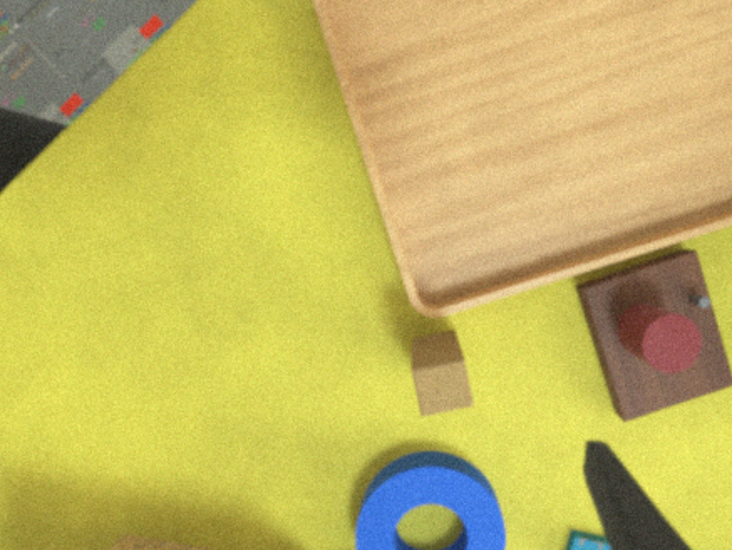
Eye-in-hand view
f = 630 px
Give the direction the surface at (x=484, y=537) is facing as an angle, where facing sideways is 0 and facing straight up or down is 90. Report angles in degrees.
90°
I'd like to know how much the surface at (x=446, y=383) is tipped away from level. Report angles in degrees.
0°
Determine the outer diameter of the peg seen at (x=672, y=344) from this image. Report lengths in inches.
0.9 in
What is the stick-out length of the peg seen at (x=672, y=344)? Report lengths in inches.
1.2 in
